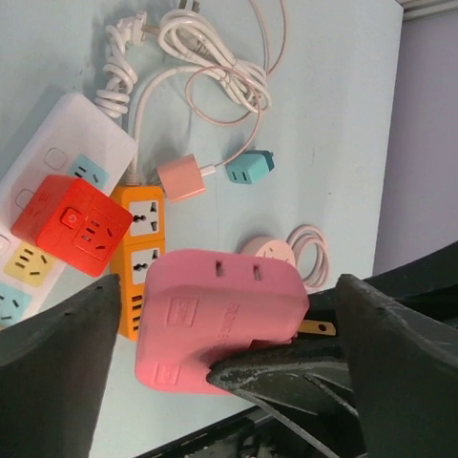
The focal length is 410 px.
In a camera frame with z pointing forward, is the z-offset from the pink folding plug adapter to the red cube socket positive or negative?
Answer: Positive
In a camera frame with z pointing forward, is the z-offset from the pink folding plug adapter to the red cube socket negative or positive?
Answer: Positive
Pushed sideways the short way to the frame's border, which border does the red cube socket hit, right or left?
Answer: Left
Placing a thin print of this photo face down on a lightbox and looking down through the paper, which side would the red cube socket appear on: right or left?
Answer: Right
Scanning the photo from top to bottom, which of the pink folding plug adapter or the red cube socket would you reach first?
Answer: The red cube socket
